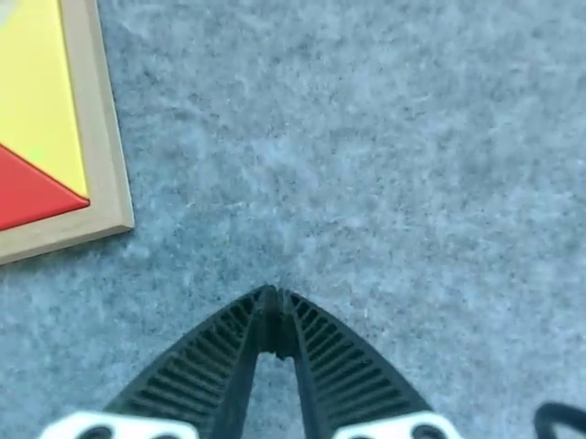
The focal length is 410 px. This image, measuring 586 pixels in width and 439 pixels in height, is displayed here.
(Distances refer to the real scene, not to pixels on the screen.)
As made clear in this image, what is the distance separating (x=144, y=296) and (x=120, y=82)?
0.080m

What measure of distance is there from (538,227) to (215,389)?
108mm

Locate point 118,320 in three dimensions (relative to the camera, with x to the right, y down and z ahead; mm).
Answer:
(-63, 35, 142)

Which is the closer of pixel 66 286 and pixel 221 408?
pixel 221 408

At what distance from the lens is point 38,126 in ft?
0.479

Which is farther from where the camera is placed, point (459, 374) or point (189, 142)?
point (189, 142)

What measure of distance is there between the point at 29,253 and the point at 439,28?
0.162 m

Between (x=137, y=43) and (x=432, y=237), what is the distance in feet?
0.425

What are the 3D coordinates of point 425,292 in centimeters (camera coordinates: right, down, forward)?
(3.9, 2.3, 13.2)

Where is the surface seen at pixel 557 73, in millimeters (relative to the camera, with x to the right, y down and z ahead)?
(84, -48, 137)

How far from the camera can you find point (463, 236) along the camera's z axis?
0.133 m

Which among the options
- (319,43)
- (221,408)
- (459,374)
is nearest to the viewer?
(221,408)

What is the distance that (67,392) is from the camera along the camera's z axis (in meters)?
0.140

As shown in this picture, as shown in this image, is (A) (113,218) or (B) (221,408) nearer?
(B) (221,408)

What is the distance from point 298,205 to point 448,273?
53 mm

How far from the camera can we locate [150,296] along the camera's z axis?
0.142 metres

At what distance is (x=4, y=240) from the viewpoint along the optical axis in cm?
14.2

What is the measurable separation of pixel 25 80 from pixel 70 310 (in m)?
0.084

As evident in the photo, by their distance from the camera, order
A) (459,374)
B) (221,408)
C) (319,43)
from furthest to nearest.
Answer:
(319,43) > (459,374) > (221,408)

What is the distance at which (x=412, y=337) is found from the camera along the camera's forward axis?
0.428 ft

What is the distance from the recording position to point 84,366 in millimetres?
141

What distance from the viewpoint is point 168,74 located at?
154 mm

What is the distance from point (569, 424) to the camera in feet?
0.400
